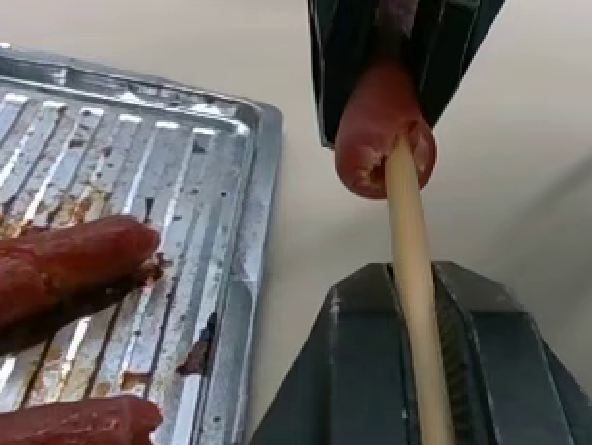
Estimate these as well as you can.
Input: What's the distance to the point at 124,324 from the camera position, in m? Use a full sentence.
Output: Along the camera's viewing axis, the point at 124,324 is 0.191 meters out.
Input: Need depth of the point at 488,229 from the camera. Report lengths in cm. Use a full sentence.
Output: The range from the camera to the point at 488,229 is 24.5 centimeters.
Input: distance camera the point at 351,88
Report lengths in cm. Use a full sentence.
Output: The z-distance from the camera to the point at 351,88 is 14.0 centimeters.
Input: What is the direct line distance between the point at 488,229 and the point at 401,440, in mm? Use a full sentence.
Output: The estimated distance from the point at 401,440 to the point at 488,229 is 190 millimeters.
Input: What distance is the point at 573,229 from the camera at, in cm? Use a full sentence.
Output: Relative to the camera, the point at 573,229 sits at a depth of 25.2 centimeters.
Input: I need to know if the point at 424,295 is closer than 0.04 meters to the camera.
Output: no
